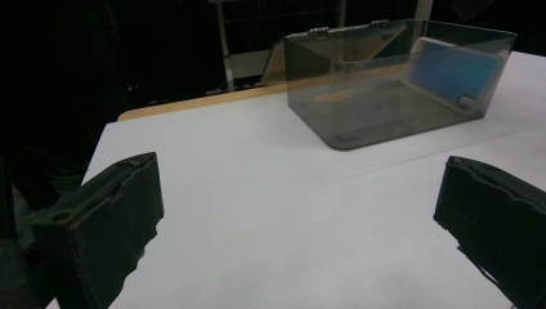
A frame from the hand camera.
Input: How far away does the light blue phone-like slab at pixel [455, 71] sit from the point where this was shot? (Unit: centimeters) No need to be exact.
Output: 30 centimeters.
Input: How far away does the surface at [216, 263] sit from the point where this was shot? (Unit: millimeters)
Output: I'd say 203 millimeters.
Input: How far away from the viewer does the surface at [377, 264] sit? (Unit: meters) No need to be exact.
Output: Roughly 0.19 meters.
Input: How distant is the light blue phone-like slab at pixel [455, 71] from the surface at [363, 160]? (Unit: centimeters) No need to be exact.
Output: It's about 14 centimeters.
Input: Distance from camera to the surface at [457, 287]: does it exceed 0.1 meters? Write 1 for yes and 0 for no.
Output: 1
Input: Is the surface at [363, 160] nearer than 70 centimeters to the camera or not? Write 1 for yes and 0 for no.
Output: 1
